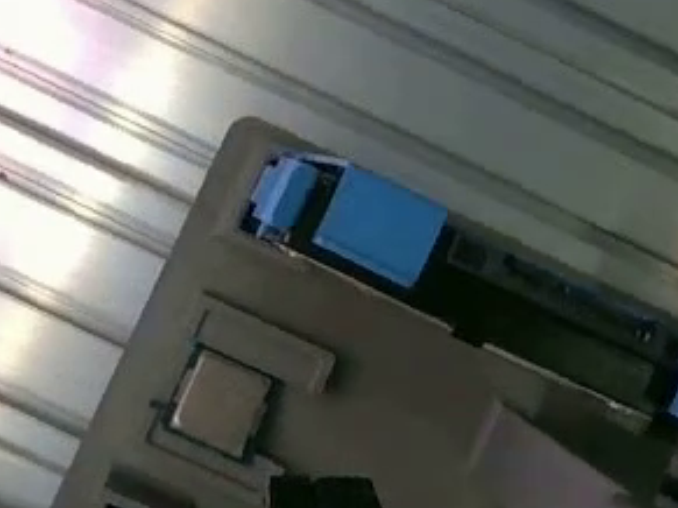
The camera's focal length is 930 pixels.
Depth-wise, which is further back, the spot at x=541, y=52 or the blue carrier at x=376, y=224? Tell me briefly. I'd go with the spot at x=541, y=52.
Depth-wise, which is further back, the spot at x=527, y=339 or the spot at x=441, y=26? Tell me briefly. I'd go with the spot at x=441, y=26.
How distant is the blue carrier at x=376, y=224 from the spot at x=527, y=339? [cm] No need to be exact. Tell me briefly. Roughly 5 centimetres.
